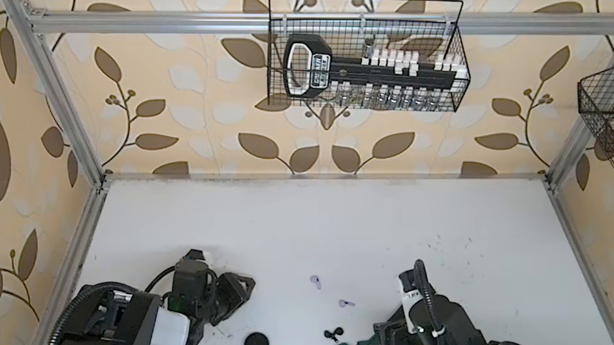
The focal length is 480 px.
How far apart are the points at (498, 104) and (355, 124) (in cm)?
32.5
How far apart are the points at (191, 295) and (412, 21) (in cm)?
65.0
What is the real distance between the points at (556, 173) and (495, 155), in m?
0.169
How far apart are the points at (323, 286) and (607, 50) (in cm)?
76.4
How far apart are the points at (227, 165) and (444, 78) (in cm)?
59.4
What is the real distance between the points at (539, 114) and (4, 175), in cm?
114.2
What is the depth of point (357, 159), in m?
1.226
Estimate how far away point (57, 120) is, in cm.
109.0
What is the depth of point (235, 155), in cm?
120.6
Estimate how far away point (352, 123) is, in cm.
113.2
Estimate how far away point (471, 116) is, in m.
1.128
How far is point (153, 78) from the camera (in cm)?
104.4
